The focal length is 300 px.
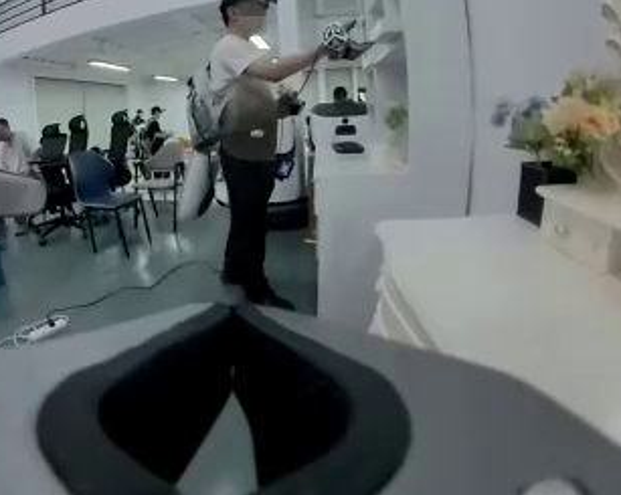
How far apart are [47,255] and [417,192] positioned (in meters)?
2.686

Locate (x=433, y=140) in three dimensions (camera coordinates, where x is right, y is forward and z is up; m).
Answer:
(0.476, 1.089, 0.373)

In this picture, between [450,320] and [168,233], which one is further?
[168,233]

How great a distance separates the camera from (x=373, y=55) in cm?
155.2

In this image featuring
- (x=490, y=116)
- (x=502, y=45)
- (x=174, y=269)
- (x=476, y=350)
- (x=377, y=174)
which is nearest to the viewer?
(x=476, y=350)

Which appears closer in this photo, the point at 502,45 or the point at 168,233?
the point at 502,45

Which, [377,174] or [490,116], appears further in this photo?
[377,174]

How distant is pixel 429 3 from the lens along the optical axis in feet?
2.902

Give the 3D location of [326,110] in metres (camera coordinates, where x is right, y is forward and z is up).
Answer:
(0.177, 2.415, 1.144)

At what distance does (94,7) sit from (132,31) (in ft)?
2.312

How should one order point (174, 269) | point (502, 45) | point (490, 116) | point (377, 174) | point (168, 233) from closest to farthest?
point (502, 45) → point (490, 116) → point (377, 174) → point (174, 269) → point (168, 233)

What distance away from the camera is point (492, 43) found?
0.812 m

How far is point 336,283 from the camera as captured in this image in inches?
53.51

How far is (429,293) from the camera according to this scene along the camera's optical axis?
15.69 inches

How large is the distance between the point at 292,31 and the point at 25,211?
3.445 m

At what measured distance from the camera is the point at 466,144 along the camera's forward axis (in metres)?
1.086

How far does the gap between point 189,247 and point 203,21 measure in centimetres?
302.0

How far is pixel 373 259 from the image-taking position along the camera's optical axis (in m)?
1.299

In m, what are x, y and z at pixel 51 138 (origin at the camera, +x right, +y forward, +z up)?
(-2.826, 2.376, 1.049)

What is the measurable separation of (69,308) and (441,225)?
6.010 feet

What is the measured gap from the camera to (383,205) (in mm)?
1198

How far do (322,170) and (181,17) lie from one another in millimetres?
3351

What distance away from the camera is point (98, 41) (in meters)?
2.919
